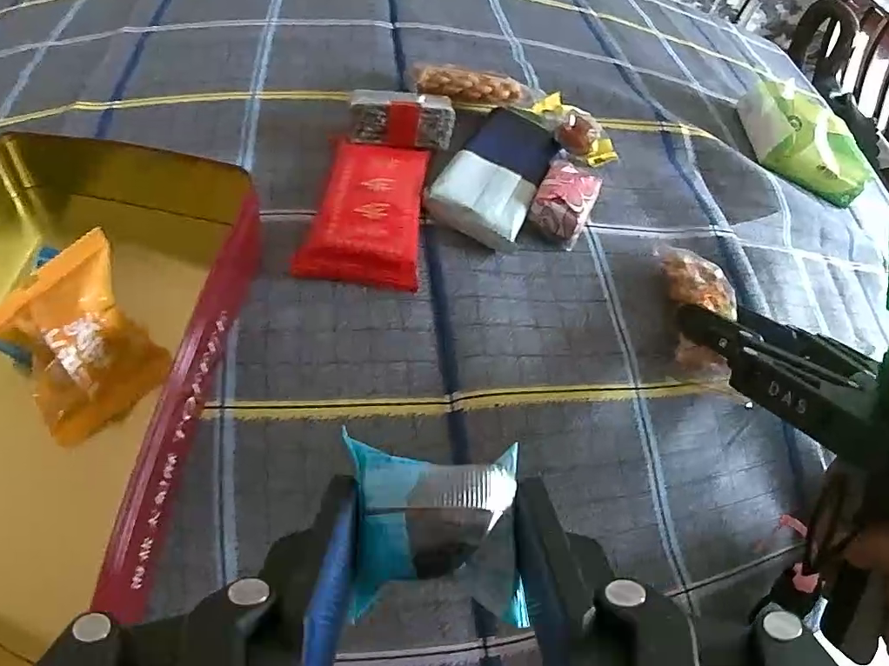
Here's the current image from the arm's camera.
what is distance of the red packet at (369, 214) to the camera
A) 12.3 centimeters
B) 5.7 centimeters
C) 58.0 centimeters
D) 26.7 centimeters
D
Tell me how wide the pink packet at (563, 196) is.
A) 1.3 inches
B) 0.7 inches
A
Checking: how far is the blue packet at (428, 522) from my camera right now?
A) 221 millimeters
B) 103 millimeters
B
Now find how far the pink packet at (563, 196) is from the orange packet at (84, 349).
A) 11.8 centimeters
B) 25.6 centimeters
B
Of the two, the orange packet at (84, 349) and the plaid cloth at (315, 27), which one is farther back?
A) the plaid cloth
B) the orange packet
A
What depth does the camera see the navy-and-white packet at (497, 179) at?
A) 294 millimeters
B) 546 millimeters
A
